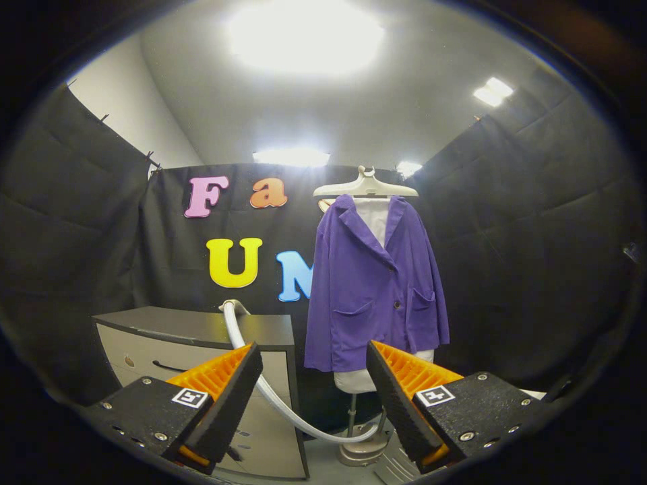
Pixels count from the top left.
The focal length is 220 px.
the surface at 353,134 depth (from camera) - 2.545 m
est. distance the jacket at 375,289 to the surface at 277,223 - 0.797 m
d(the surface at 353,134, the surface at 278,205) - 1.987 m
